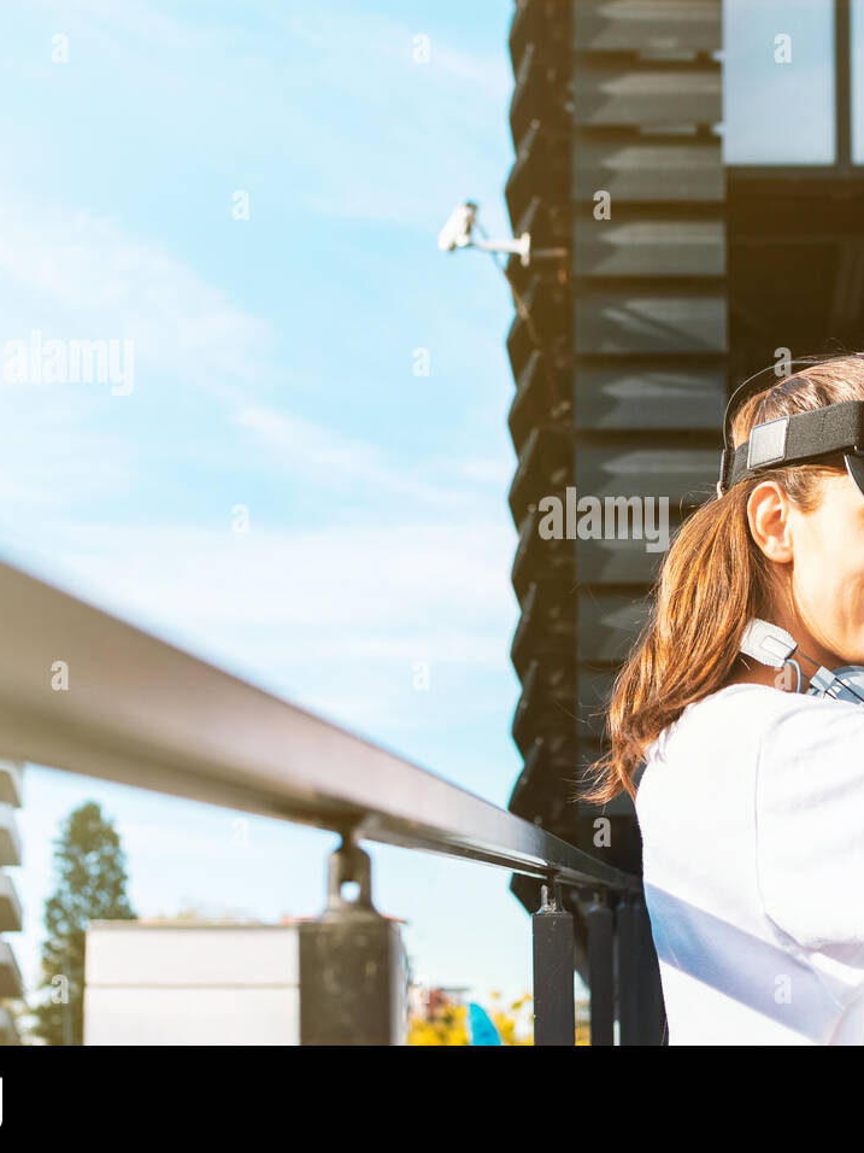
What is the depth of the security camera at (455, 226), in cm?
342.8
